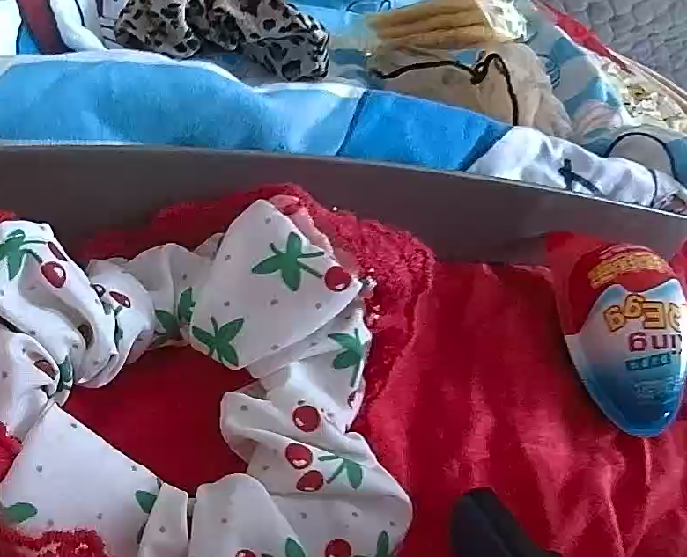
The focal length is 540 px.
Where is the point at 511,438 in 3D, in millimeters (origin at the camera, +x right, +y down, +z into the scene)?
(48, 43, 142)

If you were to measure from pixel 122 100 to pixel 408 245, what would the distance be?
7.6cm

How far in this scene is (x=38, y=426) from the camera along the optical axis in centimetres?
8.2

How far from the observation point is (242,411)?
10.4cm

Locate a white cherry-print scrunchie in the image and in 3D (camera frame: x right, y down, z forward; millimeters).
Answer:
[184,400], at (-34, 27, 112)

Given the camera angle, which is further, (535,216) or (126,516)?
(535,216)

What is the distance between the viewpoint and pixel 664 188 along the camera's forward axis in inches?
7.80

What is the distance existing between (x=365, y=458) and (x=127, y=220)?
0.086m

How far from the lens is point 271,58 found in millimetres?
204

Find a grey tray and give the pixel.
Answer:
[178,175]

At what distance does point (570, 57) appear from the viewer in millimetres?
283

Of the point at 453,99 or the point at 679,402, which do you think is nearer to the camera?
the point at 679,402

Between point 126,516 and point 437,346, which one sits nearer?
point 126,516

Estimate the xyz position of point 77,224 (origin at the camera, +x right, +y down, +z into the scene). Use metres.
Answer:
(-0.070, -0.016, 0.132)

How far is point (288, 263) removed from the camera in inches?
4.47

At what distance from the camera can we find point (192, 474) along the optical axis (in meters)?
0.102

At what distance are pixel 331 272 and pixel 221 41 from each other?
0.121 metres

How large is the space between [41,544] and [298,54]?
0.185 m

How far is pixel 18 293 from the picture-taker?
3.38 inches
